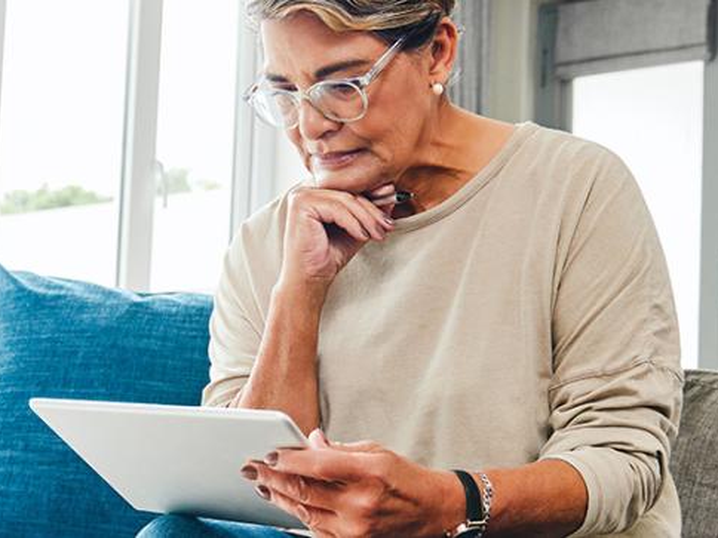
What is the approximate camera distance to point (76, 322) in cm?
203

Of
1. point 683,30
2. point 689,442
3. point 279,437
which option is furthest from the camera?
point 683,30

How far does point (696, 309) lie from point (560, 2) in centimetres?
111

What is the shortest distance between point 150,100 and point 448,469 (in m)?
2.17

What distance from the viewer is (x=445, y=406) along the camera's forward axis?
1433mm

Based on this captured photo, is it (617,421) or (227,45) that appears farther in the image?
(227,45)

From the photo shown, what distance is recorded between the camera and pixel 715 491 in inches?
68.0

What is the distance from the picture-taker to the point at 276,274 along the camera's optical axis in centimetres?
164

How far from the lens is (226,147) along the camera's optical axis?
3826 millimetres

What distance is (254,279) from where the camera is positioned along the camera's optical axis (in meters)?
1.65

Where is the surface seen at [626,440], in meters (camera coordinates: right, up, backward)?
(0.23, -0.15, -1.31)

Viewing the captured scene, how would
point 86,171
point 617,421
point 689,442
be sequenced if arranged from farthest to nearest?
point 86,171 → point 689,442 → point 617,421

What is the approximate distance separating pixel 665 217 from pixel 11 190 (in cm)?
236

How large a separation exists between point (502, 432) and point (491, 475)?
154 mm

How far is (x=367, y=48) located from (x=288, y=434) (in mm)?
517

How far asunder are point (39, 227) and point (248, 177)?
2.84 ft

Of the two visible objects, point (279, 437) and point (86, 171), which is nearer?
point (279, 437)

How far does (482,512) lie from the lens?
123cm

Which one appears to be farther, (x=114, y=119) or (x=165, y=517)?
(x=114, y=119)

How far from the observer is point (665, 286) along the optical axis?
141 cm

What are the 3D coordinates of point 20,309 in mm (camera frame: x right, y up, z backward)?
(-490, -58, -2071)

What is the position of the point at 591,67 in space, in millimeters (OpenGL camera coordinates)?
(750, 656, -4836)

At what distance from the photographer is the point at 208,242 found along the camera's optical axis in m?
3.75
